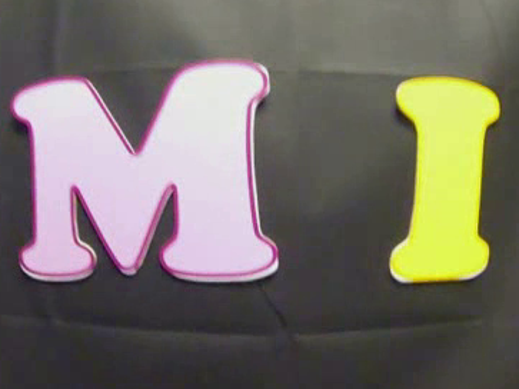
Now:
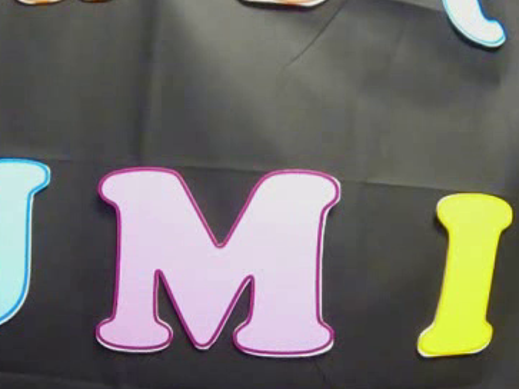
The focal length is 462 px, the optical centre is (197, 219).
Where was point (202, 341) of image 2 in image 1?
[127, 264]
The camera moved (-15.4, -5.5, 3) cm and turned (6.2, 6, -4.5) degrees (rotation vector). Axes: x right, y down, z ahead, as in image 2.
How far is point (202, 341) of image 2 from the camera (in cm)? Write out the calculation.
Match in image 1: (127, 264)
Lens distortion: too large to triangulate
Depth ≈ 54.5 cm
